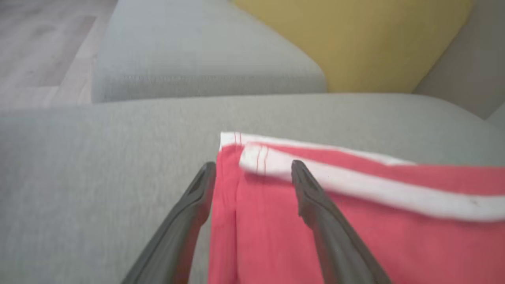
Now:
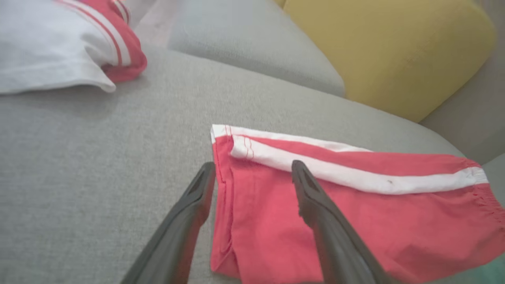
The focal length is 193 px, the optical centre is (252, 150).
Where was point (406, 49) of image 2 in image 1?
[385, 13]
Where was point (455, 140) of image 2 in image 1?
[458, 102]
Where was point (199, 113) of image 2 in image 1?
[91, 269]
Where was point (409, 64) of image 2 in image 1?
[394, 31]
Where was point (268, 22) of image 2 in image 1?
[214, 21]
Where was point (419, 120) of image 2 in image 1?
[413, 89]
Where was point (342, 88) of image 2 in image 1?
[321, 77]
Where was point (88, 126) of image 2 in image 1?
out of view
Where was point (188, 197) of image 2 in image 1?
on the gripper
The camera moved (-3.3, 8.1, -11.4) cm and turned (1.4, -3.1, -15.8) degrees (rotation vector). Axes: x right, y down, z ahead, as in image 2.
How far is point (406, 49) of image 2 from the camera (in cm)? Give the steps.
Match in image 1: (385, 13)
Lens distortion: too large to triangulate
Depth ≈ 52.8 cm
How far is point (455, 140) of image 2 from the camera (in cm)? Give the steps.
Match in image 1: (458, 102)
Lens distortion: too large to triangulate
Depth ≈ 63.0 cm
